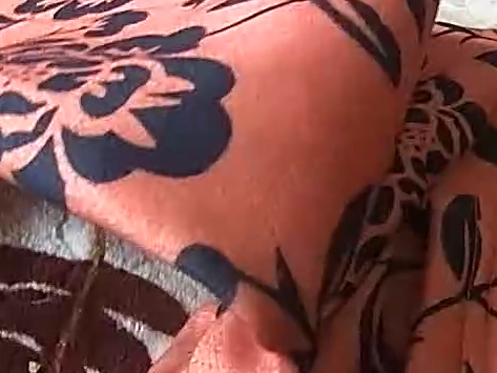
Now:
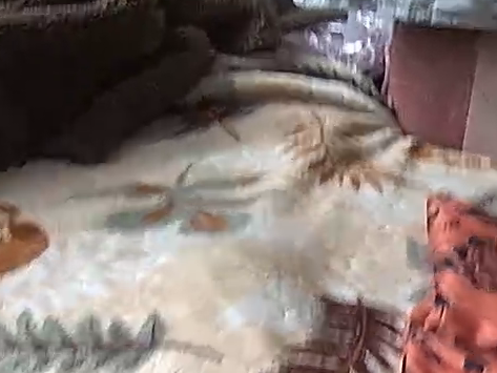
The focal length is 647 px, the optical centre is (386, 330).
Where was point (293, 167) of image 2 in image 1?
out of view
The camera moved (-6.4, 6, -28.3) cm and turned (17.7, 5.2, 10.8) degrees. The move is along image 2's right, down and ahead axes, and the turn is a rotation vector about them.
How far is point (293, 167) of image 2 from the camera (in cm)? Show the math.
Same point in image 1: out of view, so can't triangulate
Depth by eye ≈ 54.5 cm
